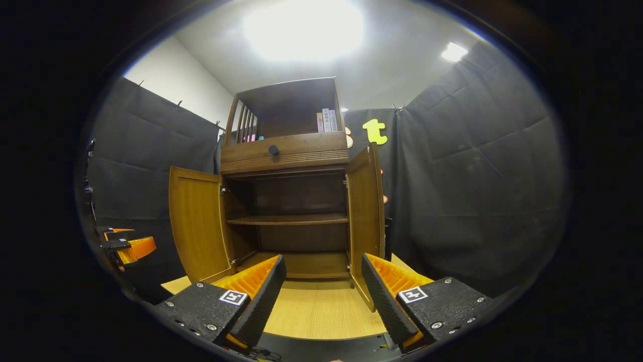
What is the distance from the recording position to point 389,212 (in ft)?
4.018

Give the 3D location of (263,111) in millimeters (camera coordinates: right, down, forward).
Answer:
(-396, -560, 945)

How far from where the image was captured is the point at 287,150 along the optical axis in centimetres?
61.9

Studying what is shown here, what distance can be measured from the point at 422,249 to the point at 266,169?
102.3cm

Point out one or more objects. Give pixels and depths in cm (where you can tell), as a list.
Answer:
- light tabletop (321, 312)
- bottom board (306, 263): 74.0 cm

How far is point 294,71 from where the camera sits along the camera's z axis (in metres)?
1.689

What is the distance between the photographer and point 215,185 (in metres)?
0.578

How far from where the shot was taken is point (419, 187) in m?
0.937

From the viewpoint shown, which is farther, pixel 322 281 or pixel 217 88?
pixel 217 88

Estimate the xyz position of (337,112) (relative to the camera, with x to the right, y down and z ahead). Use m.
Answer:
(0.078, -0.433, 0.775)

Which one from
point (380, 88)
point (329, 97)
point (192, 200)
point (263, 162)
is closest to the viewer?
point (192, 200)

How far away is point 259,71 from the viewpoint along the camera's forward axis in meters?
1.625

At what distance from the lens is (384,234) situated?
303mm

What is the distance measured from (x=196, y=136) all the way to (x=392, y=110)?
1828mm

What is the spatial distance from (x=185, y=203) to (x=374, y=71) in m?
2.114

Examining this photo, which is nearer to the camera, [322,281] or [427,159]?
[322,281]

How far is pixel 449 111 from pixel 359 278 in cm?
107.0

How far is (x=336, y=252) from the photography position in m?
0.897
